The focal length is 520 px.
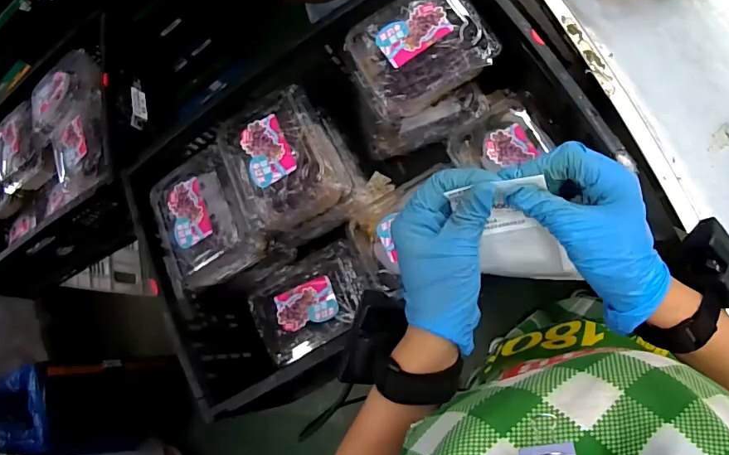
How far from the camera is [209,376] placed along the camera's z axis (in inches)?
25.84

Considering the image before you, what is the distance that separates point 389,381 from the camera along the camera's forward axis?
0.329m

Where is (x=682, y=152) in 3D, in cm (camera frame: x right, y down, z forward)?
(34.3, -8.2, 47.6)

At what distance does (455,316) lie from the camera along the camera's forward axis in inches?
12.04

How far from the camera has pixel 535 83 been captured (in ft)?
2.144

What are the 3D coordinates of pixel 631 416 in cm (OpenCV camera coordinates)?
(12.5, 9.3, 21.0)

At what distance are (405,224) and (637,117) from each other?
0.339 metres

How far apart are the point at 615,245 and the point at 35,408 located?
4.447 ft

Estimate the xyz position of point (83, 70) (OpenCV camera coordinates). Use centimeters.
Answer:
(-56.8, -29.9, 87.6)

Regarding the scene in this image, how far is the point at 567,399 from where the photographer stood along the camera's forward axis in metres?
0.238

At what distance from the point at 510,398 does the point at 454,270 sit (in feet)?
0.276

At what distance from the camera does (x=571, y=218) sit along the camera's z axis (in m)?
0.282

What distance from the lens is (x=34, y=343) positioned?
150.3cm

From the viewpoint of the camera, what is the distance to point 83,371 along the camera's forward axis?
48.53 inches

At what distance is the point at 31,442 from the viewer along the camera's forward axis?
41.60 inches
